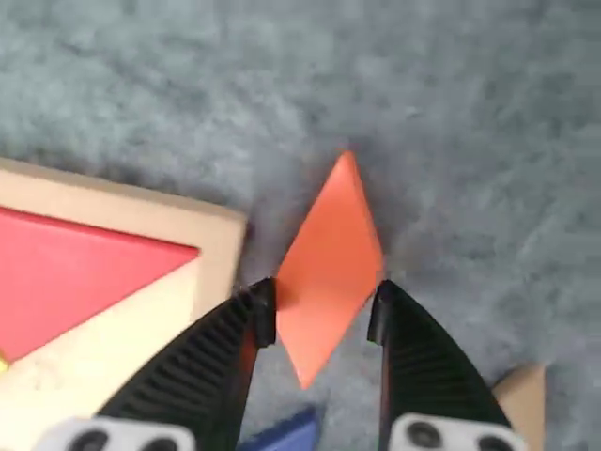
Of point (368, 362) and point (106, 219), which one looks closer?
point (106, 219)

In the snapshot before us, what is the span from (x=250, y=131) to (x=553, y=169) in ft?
0.26

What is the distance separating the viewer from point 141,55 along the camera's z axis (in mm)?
104

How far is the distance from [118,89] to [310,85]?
48mm

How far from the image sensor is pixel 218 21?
100mm

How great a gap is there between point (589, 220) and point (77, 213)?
136 mm

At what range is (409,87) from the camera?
0.342ft

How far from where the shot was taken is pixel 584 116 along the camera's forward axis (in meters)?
0.11

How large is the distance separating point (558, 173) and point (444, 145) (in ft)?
0.10

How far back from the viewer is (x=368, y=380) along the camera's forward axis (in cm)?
14.1

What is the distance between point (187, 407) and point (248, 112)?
0.226ft

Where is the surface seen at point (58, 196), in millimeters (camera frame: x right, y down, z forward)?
(-60, -6, 108)

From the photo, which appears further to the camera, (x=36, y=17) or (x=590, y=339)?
(x=590, y=339)

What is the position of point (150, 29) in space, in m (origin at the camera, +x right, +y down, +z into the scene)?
(-0.034, -0.045, 0.102)

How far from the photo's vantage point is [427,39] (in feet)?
0.33

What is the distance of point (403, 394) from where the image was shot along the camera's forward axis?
84 millimetres

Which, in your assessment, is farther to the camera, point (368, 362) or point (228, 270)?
point (368, 362)

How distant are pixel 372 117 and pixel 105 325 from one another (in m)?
0.10

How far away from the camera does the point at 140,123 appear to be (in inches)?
4.35

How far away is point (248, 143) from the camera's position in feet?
0.36

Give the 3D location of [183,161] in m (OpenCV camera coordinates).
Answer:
(-0.030, -0.016, 0.114)
